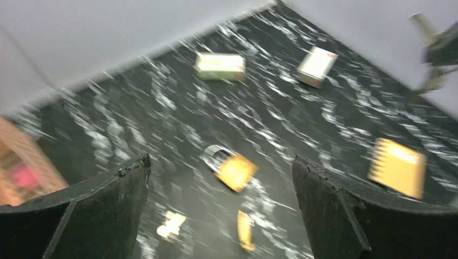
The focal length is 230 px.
[request] Imagine a barrier running down the left edge of the frame. Which would be nearer to it sideways, the yellow spiral notepad or the padlock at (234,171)?
[reply] The padlock
[request] If a tool must reach the yellow spiral notepad from the side facing the padlock, is that right or left, from the camera's view?
[reply] Left
